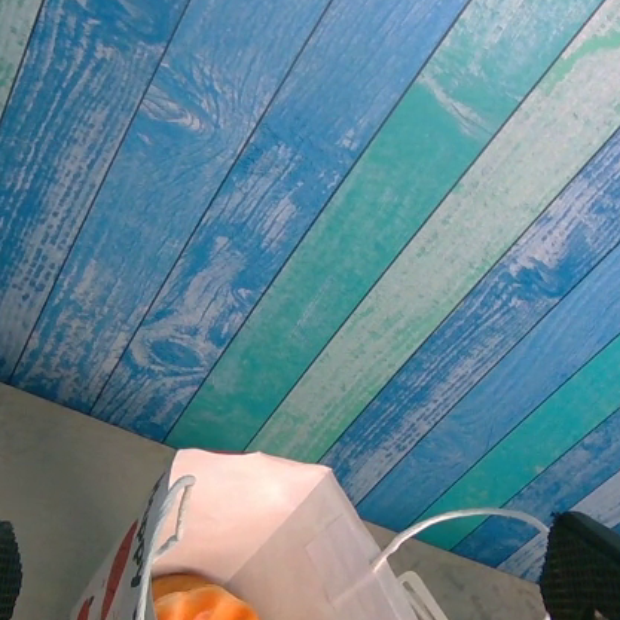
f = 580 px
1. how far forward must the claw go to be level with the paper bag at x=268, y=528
I'd say 23.7 cm.
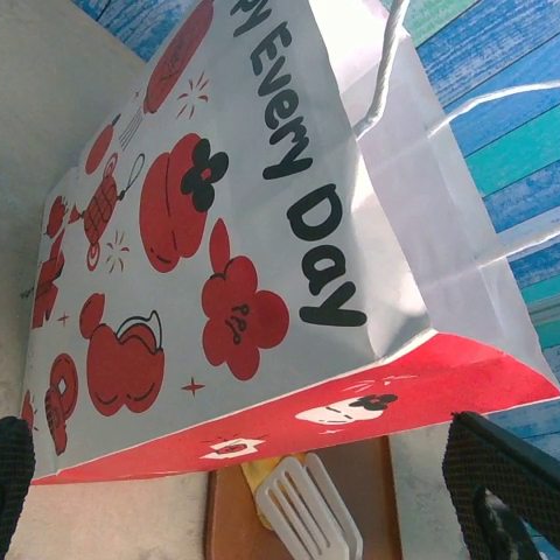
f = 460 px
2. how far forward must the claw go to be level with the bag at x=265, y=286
I'd say 5.7 cm.
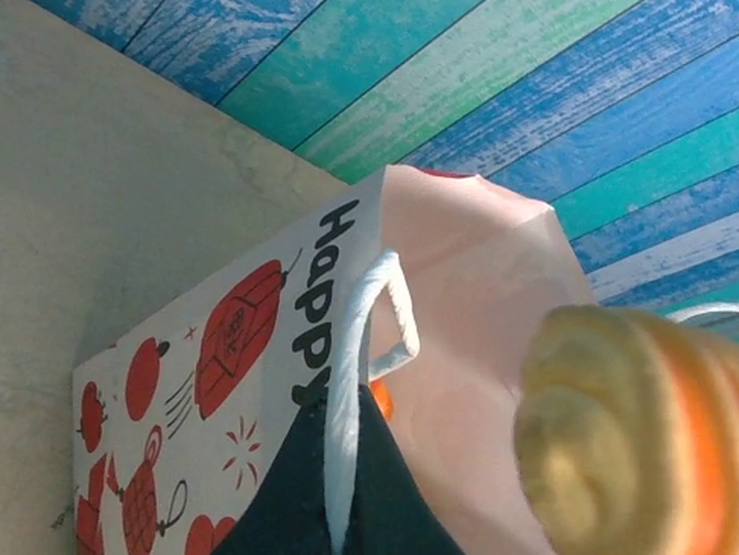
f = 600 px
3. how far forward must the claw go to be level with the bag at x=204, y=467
I'd say 7.4 cm.
